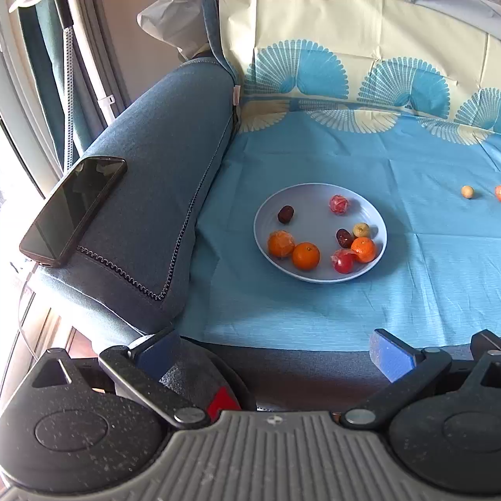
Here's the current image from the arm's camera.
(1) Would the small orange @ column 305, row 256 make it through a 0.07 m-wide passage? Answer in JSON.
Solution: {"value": true}
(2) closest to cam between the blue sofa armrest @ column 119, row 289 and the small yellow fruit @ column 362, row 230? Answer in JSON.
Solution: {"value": "blue sofa armrest"}
